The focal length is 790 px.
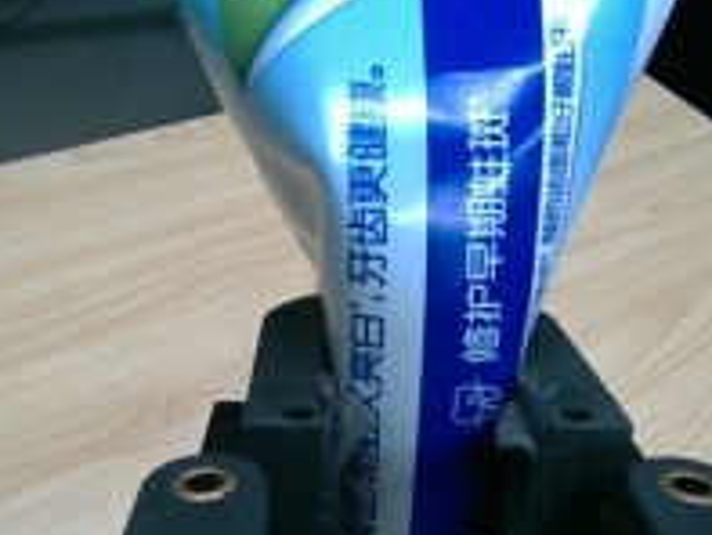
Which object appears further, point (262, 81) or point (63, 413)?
point (63, 413)

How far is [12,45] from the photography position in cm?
161.6

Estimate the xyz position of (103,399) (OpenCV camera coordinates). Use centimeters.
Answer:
(-10.1, 5.3, 30.7)

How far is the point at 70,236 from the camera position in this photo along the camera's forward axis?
0.368 metres

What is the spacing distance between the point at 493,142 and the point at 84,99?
1.582 metres

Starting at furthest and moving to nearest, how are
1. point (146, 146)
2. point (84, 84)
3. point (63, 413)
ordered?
1. point (84, 84)
2. point (146, 146)
3. point (63, 413)

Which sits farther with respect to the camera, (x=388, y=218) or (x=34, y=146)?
(x=34, y=146)

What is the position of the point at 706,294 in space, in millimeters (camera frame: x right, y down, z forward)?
(180, 14, 410)

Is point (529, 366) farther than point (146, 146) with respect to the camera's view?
No

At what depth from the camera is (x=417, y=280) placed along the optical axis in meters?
0.076

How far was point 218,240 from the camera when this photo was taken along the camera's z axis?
0.382 metres

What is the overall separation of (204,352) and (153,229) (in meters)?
0.080

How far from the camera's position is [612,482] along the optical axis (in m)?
0.076

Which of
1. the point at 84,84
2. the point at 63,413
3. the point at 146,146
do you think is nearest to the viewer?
the point at 63,413

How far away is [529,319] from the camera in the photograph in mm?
80

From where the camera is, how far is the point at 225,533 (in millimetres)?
64

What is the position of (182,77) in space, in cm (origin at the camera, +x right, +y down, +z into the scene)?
(-35.9, -38.8, 162.9)

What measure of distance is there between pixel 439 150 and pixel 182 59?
5.594ft

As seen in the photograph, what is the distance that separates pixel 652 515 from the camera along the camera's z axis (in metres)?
0.067

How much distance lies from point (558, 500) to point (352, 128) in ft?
0.134

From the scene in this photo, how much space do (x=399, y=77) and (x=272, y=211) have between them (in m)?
0.337

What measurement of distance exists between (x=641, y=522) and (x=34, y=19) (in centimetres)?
186.4

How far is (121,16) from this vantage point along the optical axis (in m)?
1.763
